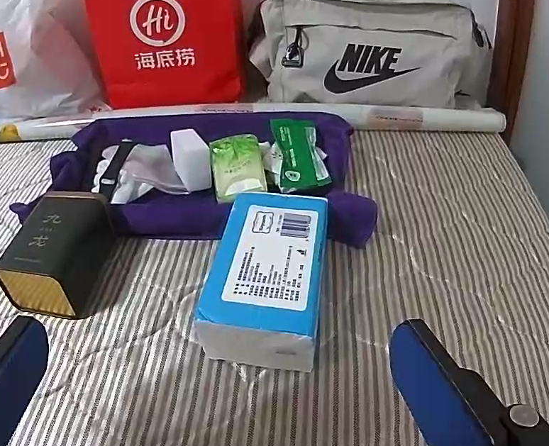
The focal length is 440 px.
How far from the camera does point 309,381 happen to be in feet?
1.100

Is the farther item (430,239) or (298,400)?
(430,239)

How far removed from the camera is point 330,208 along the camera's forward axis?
1.403 ft

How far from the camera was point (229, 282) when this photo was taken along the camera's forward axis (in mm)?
336

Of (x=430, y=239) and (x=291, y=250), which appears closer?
(x=291, y=250)

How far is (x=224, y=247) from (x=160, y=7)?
40.7 cm

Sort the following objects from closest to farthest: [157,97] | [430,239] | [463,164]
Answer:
[430,239], [463,164], [157,97]

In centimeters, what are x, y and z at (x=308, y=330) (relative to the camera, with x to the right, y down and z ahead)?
(2.6, 7.6, 30.6)

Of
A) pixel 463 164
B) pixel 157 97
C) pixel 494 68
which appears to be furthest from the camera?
pixel 494 68

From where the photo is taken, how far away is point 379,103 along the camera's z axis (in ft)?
2.004

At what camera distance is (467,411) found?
7.8 cm

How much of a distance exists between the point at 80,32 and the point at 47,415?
1.992 feet

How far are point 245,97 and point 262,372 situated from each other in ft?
1.601

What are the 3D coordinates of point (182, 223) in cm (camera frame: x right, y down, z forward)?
(-9.5, 0.1, 44.5)

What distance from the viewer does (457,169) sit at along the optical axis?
548 millimetres

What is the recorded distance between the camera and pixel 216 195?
466mm

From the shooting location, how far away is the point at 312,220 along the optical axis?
390mm

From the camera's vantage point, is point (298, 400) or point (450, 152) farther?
point (450, 152)

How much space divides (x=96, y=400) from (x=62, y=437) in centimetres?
4.4

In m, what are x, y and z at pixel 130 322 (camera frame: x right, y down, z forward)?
(-0.129, 0.092, 0.376)

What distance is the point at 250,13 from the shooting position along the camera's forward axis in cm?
68.4

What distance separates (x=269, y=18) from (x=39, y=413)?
1.943 ft

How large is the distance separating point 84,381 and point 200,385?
0.101 metres
